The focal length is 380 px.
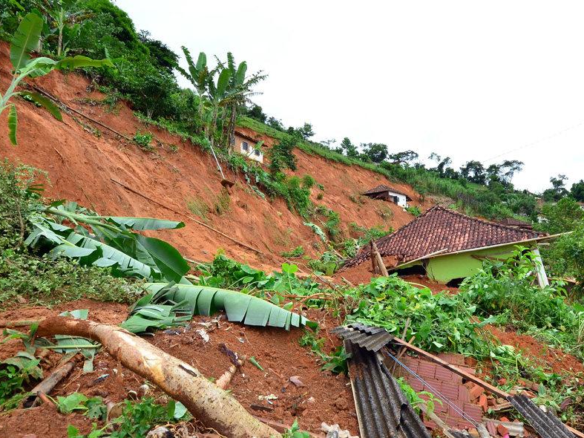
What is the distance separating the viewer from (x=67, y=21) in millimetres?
14417

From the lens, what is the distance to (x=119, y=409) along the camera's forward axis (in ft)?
8.53

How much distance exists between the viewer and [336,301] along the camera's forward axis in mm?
5372

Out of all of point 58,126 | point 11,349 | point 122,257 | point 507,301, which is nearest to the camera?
point 11,349

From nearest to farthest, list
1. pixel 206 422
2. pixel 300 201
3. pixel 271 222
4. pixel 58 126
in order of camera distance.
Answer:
1. pixel 206 422
2. pixel 58 126
3. pixel 271 222
4. pixel 300 201

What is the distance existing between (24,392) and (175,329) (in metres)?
1.25

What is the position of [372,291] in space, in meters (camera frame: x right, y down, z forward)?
(1.23, 1.08, 5.60)

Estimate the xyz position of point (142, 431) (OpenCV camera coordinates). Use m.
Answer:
(-0.85, 1.24, 2.37)

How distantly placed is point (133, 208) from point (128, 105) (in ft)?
19.5

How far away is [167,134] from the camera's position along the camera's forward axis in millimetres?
15010

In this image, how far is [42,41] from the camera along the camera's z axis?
43.3 feet

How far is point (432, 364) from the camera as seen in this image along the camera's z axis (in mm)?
4021

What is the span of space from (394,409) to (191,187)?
1170cm

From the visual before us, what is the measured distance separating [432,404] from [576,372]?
108 inches

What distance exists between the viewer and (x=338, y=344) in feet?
15.0

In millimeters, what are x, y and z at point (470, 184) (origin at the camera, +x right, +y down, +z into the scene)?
(25769, -4960, 51898)

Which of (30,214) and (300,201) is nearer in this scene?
(30,214)

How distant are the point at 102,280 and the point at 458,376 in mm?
3850

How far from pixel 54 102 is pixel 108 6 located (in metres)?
14.9

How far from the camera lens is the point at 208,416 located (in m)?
1.97

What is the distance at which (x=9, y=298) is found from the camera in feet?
12.4

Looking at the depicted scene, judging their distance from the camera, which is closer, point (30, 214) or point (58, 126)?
point (30, 214)

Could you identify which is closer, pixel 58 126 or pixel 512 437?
pixel 512 437
